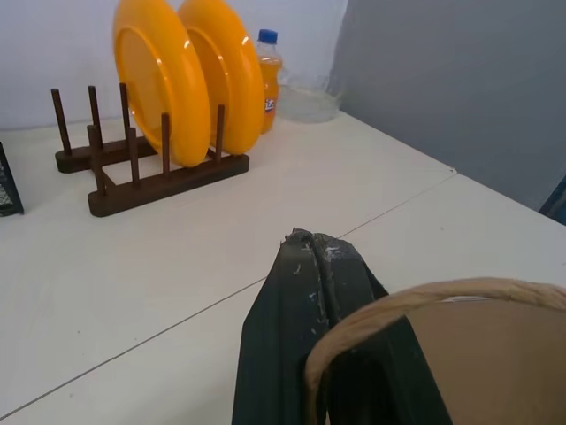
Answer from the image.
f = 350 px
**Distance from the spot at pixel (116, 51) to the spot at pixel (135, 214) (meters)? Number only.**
0.170

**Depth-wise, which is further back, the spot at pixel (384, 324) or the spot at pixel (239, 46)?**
spot at pixel (239, 46)

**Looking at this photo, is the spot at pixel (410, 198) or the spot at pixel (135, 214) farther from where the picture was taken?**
spot at pixel (410, 198)

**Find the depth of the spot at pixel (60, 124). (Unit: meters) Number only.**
0.364

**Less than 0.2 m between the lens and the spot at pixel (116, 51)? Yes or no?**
No

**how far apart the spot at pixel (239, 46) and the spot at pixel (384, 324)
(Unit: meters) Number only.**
0.333

